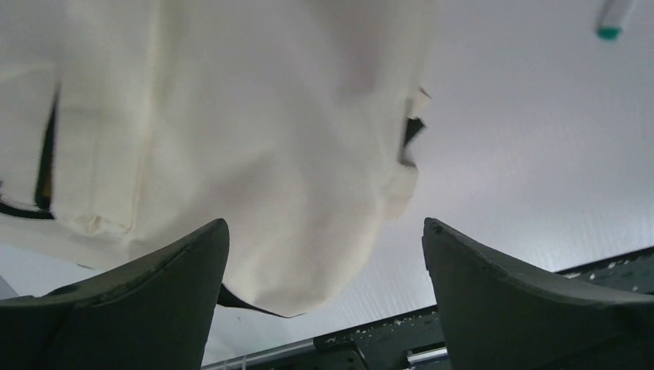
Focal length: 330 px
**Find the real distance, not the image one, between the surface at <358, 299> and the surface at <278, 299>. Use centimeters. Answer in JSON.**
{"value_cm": 11.8}

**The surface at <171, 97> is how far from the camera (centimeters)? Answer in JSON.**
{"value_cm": 19.9}

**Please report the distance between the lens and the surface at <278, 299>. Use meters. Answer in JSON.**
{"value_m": 0.235}

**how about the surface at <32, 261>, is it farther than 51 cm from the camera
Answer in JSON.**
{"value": false}

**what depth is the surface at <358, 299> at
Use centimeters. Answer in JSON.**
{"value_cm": 32.8}

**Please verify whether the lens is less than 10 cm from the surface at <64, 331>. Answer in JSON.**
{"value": true}

